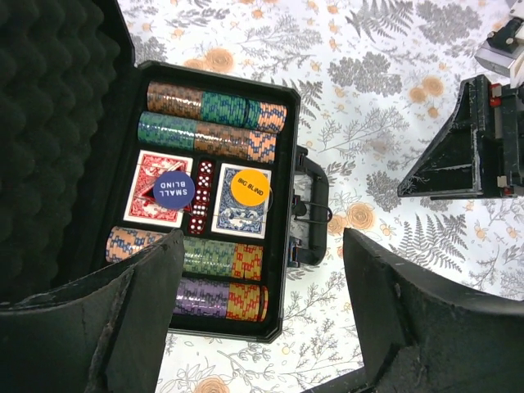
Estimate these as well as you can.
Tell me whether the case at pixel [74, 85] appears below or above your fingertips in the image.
above
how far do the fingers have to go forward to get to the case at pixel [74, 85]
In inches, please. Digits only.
7.7
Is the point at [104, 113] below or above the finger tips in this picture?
above
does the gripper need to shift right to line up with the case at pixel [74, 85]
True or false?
false
